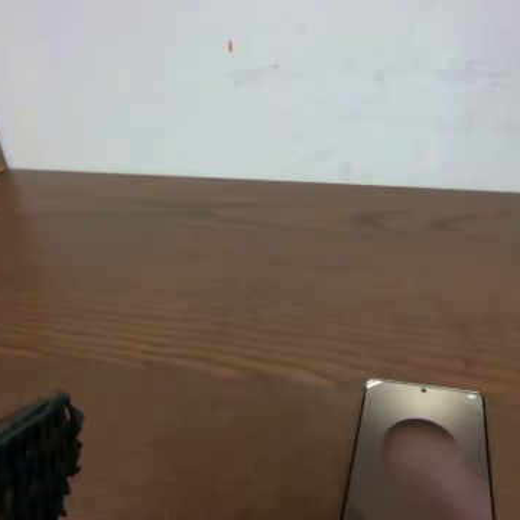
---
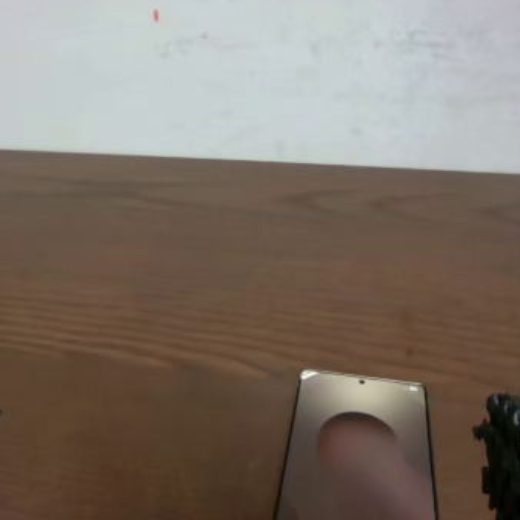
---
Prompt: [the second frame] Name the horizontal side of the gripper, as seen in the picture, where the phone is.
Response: right

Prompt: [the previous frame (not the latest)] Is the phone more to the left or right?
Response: right

